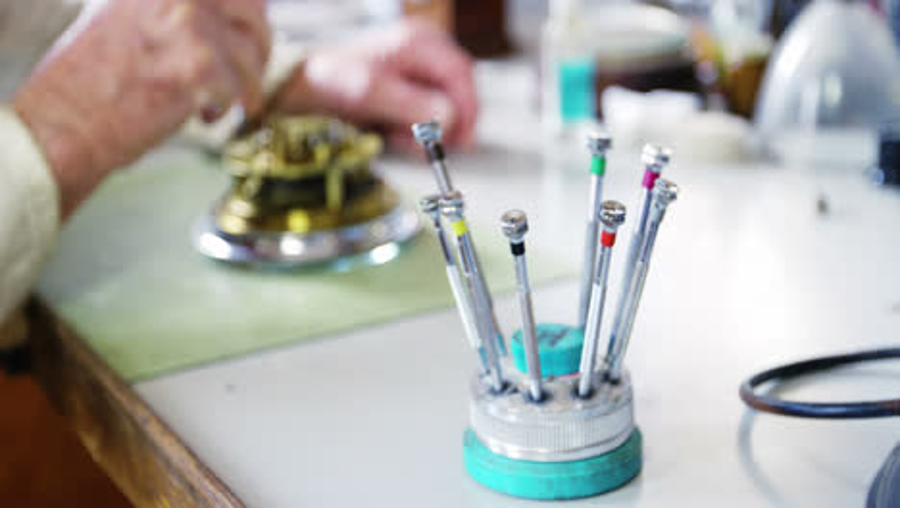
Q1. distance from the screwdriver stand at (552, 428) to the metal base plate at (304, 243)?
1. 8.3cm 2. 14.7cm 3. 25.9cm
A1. 3. 25.9cm

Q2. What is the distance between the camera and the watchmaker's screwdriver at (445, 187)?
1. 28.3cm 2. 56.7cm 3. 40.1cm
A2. 2. 56.7cm

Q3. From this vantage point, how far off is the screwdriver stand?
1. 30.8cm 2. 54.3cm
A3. 2. 54.3cm

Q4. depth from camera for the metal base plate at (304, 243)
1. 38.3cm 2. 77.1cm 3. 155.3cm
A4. 2. 77.1cm

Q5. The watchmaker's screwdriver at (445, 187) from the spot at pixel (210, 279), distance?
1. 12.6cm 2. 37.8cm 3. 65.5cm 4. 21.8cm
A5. 4. 21.8cm

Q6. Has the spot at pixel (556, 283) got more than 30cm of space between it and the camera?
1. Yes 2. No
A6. 1. Yes

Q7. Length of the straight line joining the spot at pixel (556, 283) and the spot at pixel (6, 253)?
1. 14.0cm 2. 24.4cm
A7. 2. 24.4cm

